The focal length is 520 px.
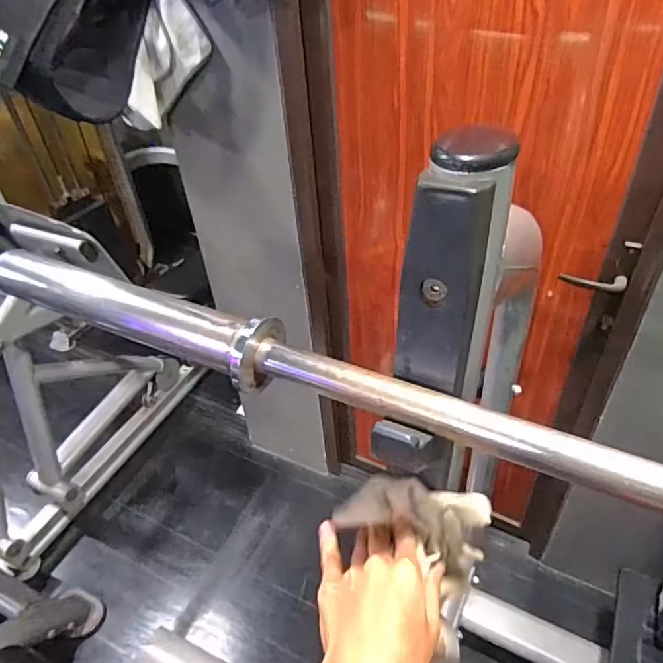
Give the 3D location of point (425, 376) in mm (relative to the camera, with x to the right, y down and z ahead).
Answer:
(71, 34, 385)

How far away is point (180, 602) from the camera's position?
4.788 ft

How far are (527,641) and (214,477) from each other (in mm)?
1020

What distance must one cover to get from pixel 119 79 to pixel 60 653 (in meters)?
1.36

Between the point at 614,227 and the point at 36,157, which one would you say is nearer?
the point at 614,227

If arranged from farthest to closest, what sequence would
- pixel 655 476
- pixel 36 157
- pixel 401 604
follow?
pixel 36 157 → pixel 401 604 → pixel 655 476

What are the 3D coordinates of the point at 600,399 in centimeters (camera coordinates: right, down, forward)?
(54.0, 13.7, 101.7)

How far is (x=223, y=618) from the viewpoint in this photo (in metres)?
1.40

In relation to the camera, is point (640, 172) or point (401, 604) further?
point (640, 172)

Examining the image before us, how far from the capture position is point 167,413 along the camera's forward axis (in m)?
1.89

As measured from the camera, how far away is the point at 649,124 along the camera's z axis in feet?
2.46

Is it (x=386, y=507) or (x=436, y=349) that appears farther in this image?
(x=386, y=507)

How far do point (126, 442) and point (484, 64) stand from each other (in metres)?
1.55

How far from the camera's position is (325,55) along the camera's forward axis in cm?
95.2

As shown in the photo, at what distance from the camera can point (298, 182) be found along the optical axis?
3.525 feet

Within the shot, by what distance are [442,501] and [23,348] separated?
1.29m

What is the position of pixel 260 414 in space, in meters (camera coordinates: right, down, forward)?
(-0.235, 0.282, 1.785)

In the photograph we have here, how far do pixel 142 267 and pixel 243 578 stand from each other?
1.57 meters

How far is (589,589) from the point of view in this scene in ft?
4.38

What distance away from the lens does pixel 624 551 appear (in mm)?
1188

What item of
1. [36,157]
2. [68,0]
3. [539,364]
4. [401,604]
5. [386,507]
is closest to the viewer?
[401,604]

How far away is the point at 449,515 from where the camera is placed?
1.432ft

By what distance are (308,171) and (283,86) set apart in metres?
0.17
